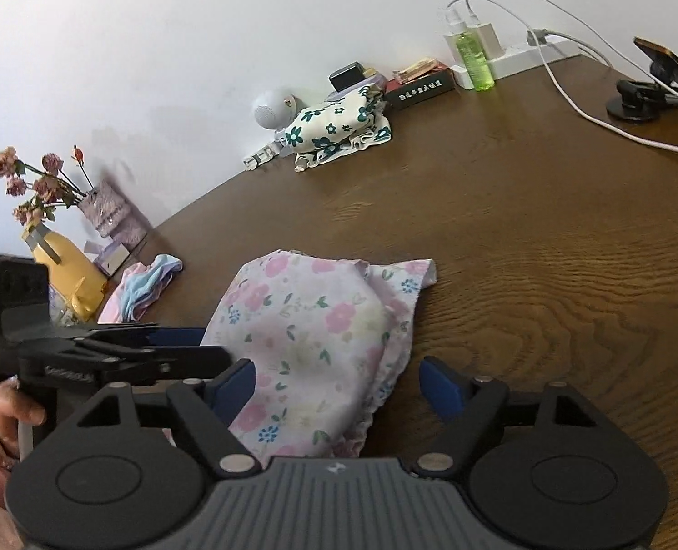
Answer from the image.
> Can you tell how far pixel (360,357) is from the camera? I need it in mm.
139 mm from the camera.
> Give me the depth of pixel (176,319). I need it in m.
Somewhere near 0.371 m.
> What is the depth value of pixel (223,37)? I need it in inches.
Its depth is about 20.9 in.
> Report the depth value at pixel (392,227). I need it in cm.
That's 26.9 cm.
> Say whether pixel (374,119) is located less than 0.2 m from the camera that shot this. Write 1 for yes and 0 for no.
0
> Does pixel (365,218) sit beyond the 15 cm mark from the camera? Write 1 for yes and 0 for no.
1
